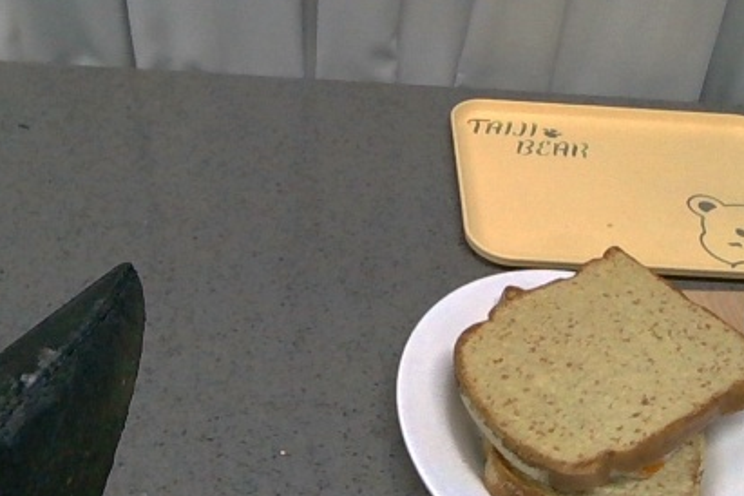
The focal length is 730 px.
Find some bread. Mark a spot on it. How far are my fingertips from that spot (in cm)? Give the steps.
Where the fingertips would meet: pixel (447, 290), depth ≈ 10.2 cm
Bread: pixel (594, 370), depth ≈ 36.0 cm
Ahead = object depth - fingertip depth = 36.0 - 10.2 = 25.8 cm
Right of the fingertips ≈ 10.0 cm
Down from the fingertips ≈ 8.7 cm
Total distance = √(ahead² + right² + down²) = √(25.8² + 10.0² + 8.7²) = 29.0 cm
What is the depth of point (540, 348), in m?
0.375
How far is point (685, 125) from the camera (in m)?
0.706
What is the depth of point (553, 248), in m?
0.540
